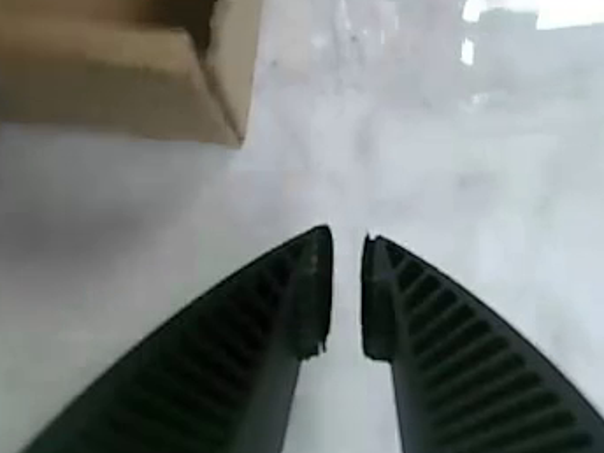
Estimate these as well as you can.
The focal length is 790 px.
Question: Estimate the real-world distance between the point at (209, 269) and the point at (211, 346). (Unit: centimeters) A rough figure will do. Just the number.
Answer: 5

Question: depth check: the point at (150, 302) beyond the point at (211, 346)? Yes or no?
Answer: yes

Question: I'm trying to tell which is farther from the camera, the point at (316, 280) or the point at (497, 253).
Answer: point at (497, 253)

